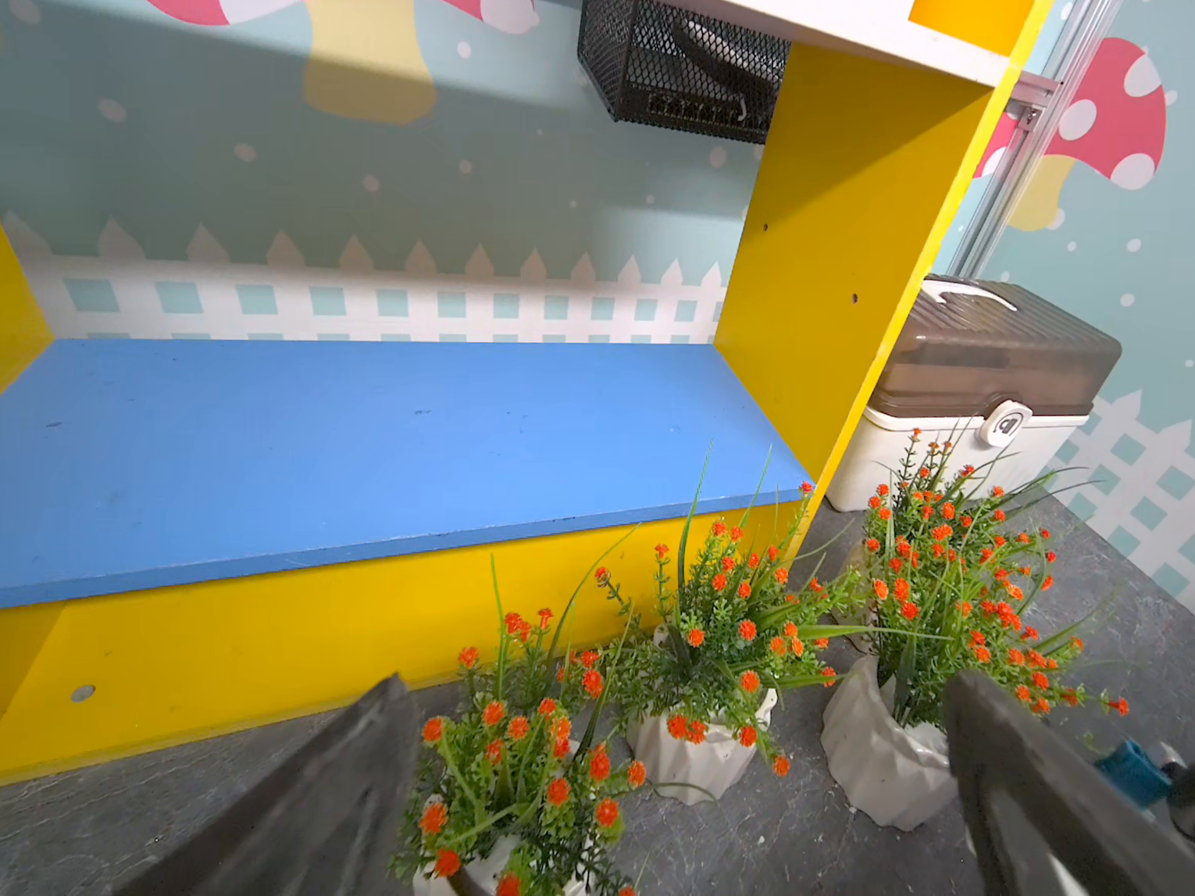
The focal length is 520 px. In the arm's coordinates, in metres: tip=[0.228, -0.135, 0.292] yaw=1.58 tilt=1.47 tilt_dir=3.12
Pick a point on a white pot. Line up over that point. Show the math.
White pot: at (890, 767)
Going straight down, the gripper lands: below the picture
Gap right in the picture ≈ 0.187 m
Gap up in the picture ≈ 0.110 m
Picture right, in the arm's axes = (cos(yaw), sin(yaw)) = (cos(1.58), sin(1.58)) = (-0.009, 1.000)
Picture up, in the arm's axes = (-sin(yaw), cos(yaw)) = (-1.000, -0.009)
Move = gap right × picture right + gap up × picture up = 0.187 × (-0.009, 1.000) + 0.110 × (-1.000, -0.009) = (-0.112, 0.186) m
New position = tip + move = (0.228, -0.135) + (-0.112, 0.186) = (0.116, 0.051) m
Length of the move = √((-0.112)² + 0.186²) = 0.217 m
Already lined up (within 0.02 m)? 0.217 ≥ 0.02, so no
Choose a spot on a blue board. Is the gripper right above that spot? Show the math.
Blue board: at (177, 461)
Going straight down, the gripper lands: below the picture
Gap right in the picture ≈ -0.250 m
Gap up in the picture ≈ 0.177 m
Picture right, in the arm's axes = (cos(yaw), sin(yaw)) = (cos(1.58), sin(1.58)) = (-0.009, 1.000)
Picture up, in the arm's axes = (-sin(yaw), cos(yaw)) = (-1.000, -0.009)
Move = gap right × picture right + gap up × picture up = -0.250 × (-0.009, 1.000) + 0.177 × (-1.000, -0.009) = (-0.175, -0.252) m
New position = tip + move = (0.228, -0.135) + (-0.175, -0.252) = (0.053, -0.387) m
Length of the move = √((-0.175)² + (-0.252)²) = 0.307 m
Lined up (within 0.02 m)? 0.307 ≥ 0.02, so no
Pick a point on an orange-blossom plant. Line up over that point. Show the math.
Orange-blossom plant: at (953, 578)
Going straight down, the gripper lands: below the picture
Gap right in the picture ≈ 0.186 m
Gap up in the picture ≈ 0.151 m
Picture right, in the arm's axes = (cos(yaw), sin(yaw)) = (cos(1.58), sin(1.58)) = (-0.009, 1.000)
Picture up, in the arm's axes = (-sin(yaw), cos(yaw)) = (-1.000, -0.009)
Move = gap right × picture right + gap up × picture up = 0.186 × (-0.009, 1.000) + 0.151 × (-1.000, -0.009) = (-0.153, 0.185) m
New position = tip + move = (0.228, -0.135) + (-0.153, 0.185) = (0.075, 0.050) m
Length of the move = √((-0.153)² + 0.185²) = 0.240 m
Already lined up (within 0.02 m)? 0.240 ≥ 0.02, so no
